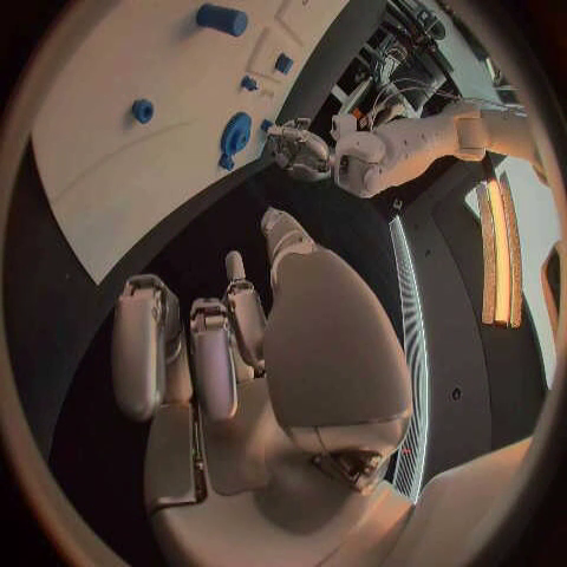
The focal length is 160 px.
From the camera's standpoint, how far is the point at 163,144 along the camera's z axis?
0.367 ft

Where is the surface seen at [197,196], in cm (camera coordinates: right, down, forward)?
(-14.6, -12.4, 24.7)

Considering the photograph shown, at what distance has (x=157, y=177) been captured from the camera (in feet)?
0.434

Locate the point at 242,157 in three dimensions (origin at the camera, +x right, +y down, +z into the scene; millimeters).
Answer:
(-78, -212, 291)

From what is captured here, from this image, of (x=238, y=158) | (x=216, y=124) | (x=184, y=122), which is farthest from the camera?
(x=238, y=158)

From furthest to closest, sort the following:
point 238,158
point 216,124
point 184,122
point 238,158, point 216,124, point 184,122

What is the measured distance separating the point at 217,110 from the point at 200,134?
33mm

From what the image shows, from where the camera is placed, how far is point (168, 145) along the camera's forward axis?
11.8 cm

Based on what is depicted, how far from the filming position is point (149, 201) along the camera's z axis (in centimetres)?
14.1

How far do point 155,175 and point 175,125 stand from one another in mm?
48

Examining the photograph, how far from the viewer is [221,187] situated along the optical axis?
1.009 ft

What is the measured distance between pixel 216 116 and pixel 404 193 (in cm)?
292.4

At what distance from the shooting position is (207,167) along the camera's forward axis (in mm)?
208

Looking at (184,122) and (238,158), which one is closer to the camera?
(184,122)

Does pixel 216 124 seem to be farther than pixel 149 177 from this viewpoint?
Yes

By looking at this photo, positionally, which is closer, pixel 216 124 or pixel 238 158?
pixel 216 124

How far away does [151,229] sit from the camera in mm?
180

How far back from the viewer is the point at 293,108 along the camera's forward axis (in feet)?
1.028

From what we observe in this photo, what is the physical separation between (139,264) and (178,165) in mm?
135

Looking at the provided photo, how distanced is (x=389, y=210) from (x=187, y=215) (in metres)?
2.899

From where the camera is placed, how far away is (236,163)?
0.940ft

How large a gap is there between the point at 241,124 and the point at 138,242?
0.199 metres

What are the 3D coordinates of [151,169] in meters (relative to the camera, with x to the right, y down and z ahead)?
(-0.133, -0.095, 0.117)
